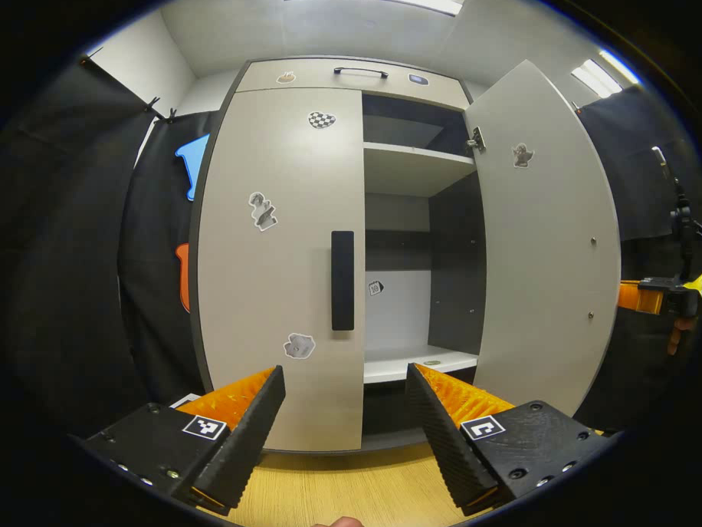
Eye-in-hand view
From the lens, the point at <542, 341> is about 25.6 cm away.
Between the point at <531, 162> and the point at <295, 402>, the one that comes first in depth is the point at <531, 162>.
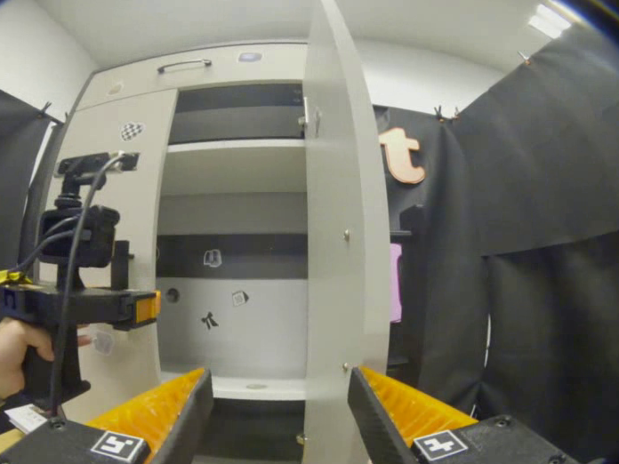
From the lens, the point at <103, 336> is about 13.5 cm away.
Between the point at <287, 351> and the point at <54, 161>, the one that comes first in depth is the point at <54, 161>.
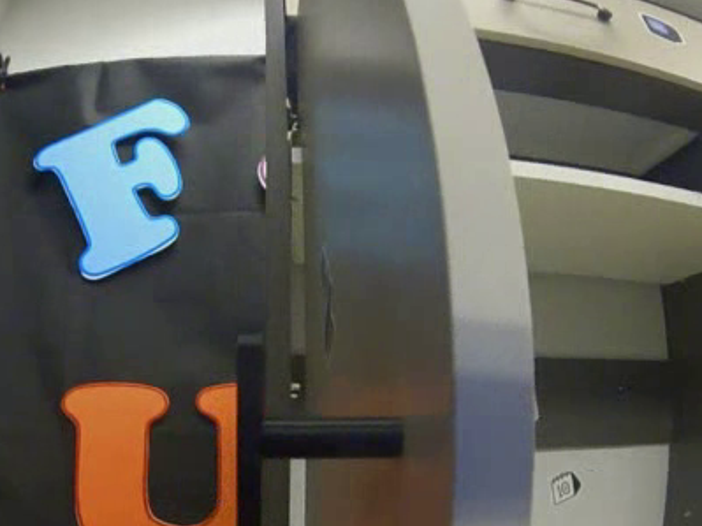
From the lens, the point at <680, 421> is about 60.6 cm away.
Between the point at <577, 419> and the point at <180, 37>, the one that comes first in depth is the point at <577, 419>.
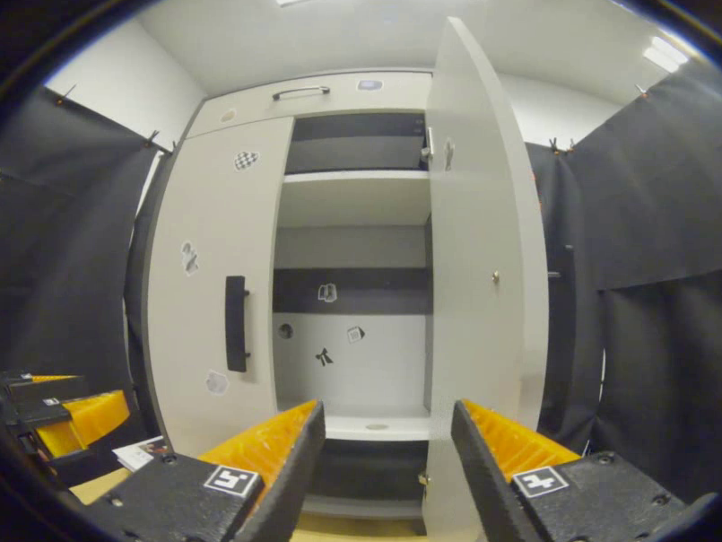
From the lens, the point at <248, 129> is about 18.2 cm away.
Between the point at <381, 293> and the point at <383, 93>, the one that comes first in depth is the point at <383, 93>.
